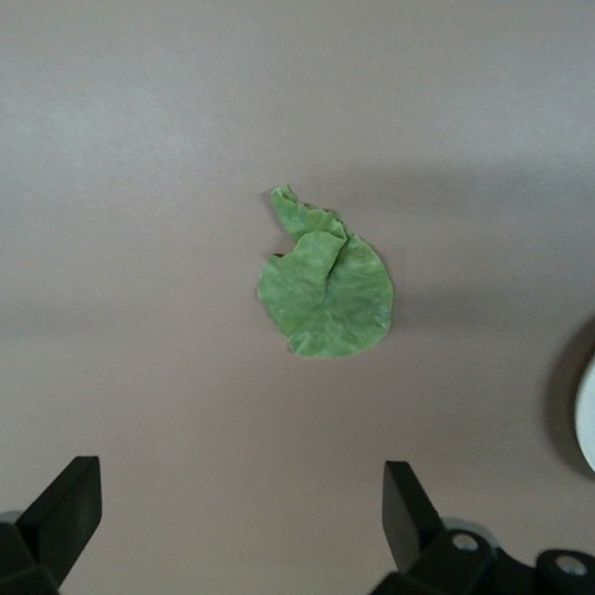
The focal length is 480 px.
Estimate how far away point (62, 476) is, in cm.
13.6
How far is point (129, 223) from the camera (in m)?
0.39
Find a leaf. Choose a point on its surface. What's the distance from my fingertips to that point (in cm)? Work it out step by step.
Where the fingertips would meet: at (242, 484), depth ≈ 16.4 cm
Leaf: at (325, 291), depth ≈ 39.1 cm
Ahead = object depth - fingertip depth = 39.1 - 16.4 = 22.7 cm
Right of the fingertips ≈ 5.3 cm
Down from the fingertips ≈ -7.1 cm
Distance = sqrt(ahead^2 + right^2 + down^2) = sqrt(22.7^2 + 5.3^2 + (-7.1)^2) = 24.4 cm
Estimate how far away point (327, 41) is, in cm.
34.6
